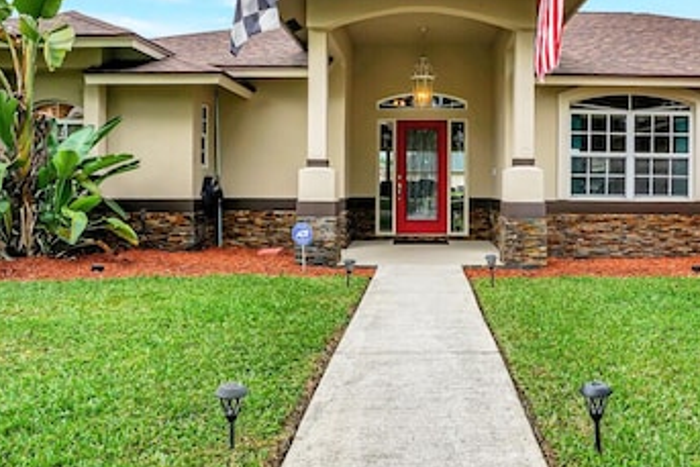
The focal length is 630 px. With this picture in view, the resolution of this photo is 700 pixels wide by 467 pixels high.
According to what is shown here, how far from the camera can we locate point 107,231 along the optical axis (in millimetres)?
11776

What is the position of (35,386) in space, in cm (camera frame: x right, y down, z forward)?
(-216, 105, 480)

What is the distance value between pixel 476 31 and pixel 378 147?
10.1 feet

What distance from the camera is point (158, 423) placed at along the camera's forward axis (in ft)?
13.4

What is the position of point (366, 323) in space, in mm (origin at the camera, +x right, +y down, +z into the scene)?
(200, 905, 6520)

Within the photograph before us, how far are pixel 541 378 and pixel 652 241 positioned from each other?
24.1 feet

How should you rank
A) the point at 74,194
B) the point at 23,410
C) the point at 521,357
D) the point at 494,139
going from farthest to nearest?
the point at 494,139 → the point at 74,194 → the point at 521,357 → the point at 23,410

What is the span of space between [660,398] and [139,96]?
10.2 m

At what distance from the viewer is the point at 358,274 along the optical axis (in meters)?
9.29

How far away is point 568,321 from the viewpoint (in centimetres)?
618

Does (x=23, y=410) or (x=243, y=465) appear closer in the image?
(x=243, y=465)

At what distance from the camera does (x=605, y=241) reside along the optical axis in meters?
10.8

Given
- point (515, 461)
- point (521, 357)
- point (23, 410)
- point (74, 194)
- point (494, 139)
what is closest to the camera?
point (515, 461)

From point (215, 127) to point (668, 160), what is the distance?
858cm

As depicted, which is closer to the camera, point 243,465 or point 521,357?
point 243,465

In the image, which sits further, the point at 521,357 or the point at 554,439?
the point at 521,357

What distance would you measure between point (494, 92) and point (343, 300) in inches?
258

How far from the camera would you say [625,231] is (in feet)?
35.2

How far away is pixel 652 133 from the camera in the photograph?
10.8 meters

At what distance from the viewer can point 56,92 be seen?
39.9 ft

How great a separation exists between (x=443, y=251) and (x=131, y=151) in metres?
5.90

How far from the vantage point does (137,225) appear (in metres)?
11.9

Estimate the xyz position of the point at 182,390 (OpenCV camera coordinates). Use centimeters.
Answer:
(-113, 107, 462)
